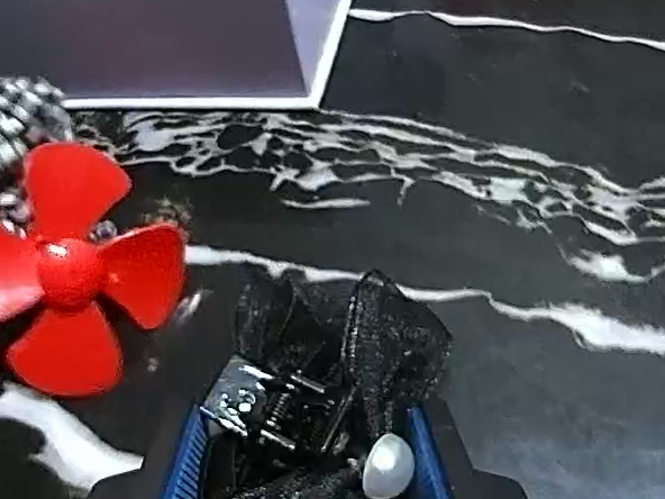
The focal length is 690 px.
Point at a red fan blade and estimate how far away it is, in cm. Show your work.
Position in the image: (143, 265)
Opposite edges: (104, 280), (183, 273)
Size in the image = sqrt((183 - 104)**2 + (280 - 273)**2) = 79 px
True size ~ 1.7 cm
Distance = focal length * true size / size in the image = 690 * 1.7 / 79 = 14.8 cm
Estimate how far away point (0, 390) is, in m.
0.152
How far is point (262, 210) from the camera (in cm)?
17.2
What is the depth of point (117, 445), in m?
0.139
